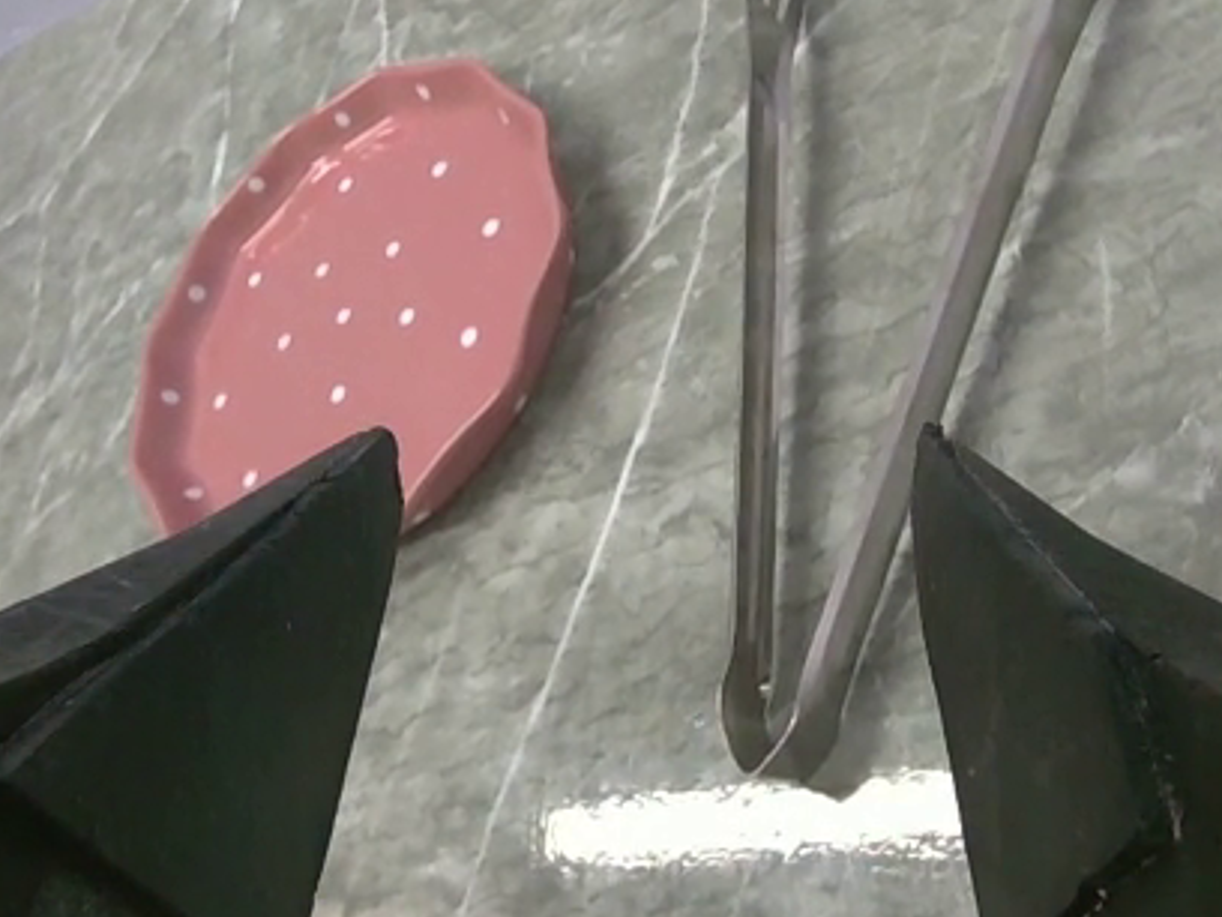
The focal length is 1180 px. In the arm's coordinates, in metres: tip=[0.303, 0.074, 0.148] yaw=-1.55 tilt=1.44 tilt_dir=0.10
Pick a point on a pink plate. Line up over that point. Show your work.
Pink plate: at (378, 280)
Spot straight below the gripper: (1020, 695)
Offset right in the image ~ -0.203 m
Offset up in the image ~ 0.164 m
Image right, in the arm's axes = (cos(yaw), sin(yaw)) = (cos(-1.55), sin(-1.55)) = (0.021, -1.000)
Image up, in the arm's axes = (-sin(yaw), cos(yaw)) = (1.000, 0.021)
Move = offset right * image right + offset up * image up = -0.203 * (0.021, -1.000) + 0.164 * (1.000, 0.021) = (0.160, 0.206) m
New position = tip + move = (0.303, 0.074) + (0.160, 0.206) = (0.463, 0.280) m
Length of the move = sqrt(0.160**2 + 0.206**2) = 0.261 m
Already lined up (within 0.02 m)? 0.261 >= 0.02, so no
